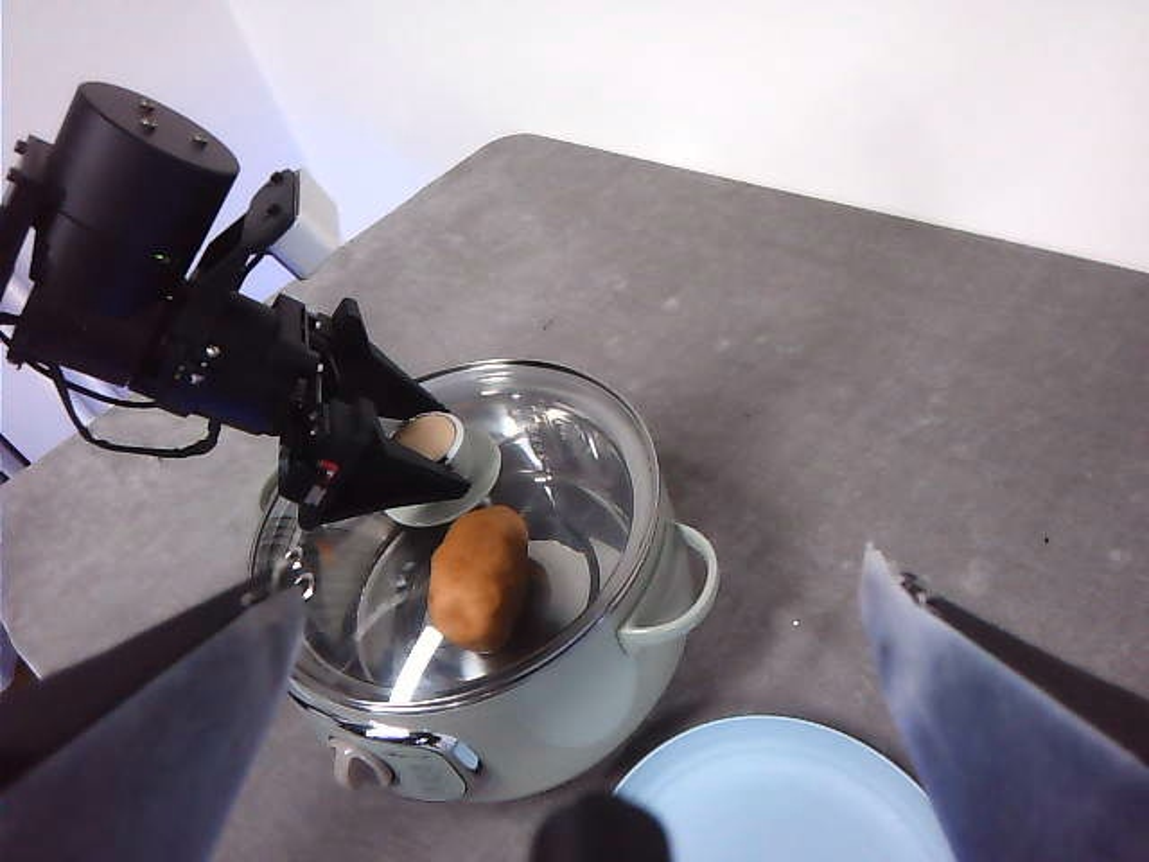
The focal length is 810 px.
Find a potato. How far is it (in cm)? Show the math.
Location: (480, 575)
Edges: (429, 579), (530, 579)
Apparent span = 530 - 429 = 101 px
Physical span ≈ 6.0 cm
Distance = focal length * physical span / apparent span = 810 * 6.0 / 101 = 48.1 cm
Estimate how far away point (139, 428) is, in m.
0.802
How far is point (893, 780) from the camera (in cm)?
42.5
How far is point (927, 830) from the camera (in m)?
0.412
